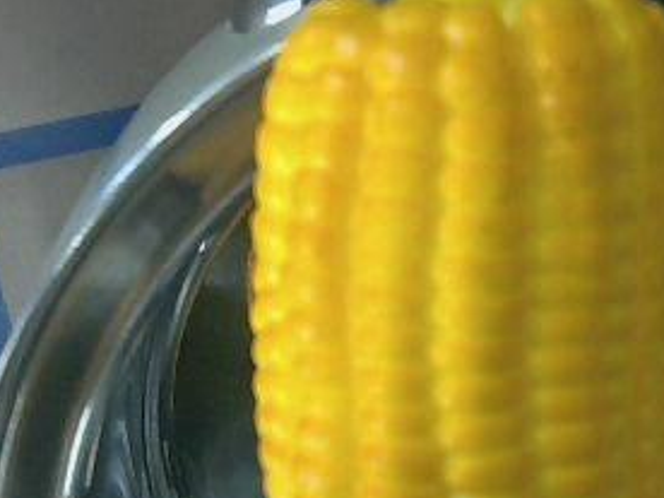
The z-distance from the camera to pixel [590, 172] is 10.5 centimetres.
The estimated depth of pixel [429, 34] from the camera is 10.5 centimetres.
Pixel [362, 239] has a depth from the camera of 10.7 centimetres.
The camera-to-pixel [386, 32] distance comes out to 10.7 centimetres.
